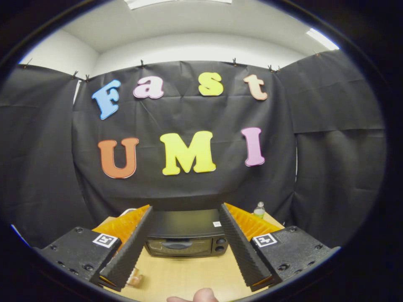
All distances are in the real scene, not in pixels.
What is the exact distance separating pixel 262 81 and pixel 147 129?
1.13 metres

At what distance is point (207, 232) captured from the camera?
0.41 meters

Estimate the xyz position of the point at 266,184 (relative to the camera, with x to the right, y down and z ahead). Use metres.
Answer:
(0.506, 0.296, 0.924)

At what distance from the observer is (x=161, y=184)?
0.81 m

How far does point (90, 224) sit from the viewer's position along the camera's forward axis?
0.61m

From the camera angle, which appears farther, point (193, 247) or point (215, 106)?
point (215, 106)

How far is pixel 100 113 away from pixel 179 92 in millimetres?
630

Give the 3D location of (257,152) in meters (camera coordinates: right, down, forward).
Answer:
(0.407, 0.007, 0.919)

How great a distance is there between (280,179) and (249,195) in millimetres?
310

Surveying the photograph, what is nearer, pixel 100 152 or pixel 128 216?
pixel 128 216

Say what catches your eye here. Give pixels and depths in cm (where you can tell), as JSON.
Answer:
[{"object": "black box-shaped toaster oven", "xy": [186, 236], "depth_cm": 37.9}, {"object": "small clear plastic bottle", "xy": [259, 209]}, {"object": "pale wooden tabletop", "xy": [184, 274]}]

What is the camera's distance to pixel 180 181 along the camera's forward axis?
2.727 ft

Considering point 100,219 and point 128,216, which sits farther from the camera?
point 100,219

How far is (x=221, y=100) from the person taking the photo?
94.6 cm

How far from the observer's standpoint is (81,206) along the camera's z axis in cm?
62.0

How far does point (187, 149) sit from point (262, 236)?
81.7 centimetres

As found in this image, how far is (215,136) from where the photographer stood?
91.0 cm

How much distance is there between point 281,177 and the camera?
94.2 centimetres
